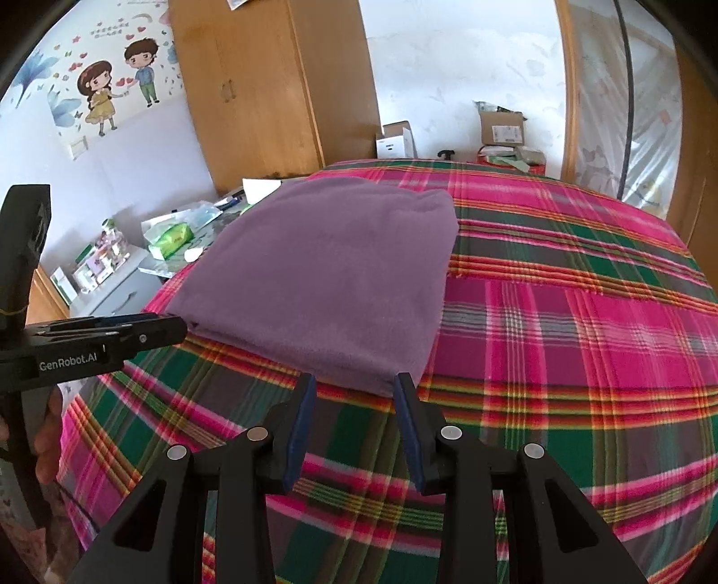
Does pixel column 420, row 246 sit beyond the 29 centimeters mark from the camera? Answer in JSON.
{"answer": false}
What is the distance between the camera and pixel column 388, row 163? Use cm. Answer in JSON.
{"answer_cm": 48.5}
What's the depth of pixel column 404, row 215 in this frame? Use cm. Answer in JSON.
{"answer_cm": 22.0}
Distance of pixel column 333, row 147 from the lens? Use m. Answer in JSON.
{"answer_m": 0.984}
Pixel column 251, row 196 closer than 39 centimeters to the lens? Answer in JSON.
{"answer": false}
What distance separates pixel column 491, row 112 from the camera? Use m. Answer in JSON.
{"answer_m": 0.855}
